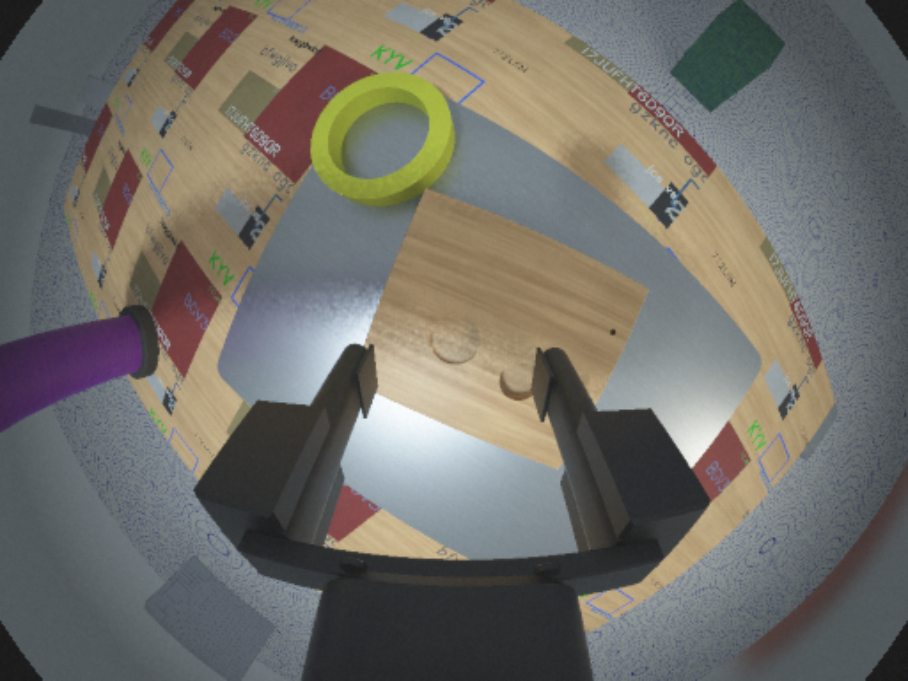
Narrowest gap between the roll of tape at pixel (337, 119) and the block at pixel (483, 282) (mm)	9
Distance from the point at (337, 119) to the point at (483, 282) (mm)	167
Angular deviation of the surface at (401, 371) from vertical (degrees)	90
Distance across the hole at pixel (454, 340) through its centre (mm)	32
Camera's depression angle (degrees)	79
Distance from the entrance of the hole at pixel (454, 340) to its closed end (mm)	4
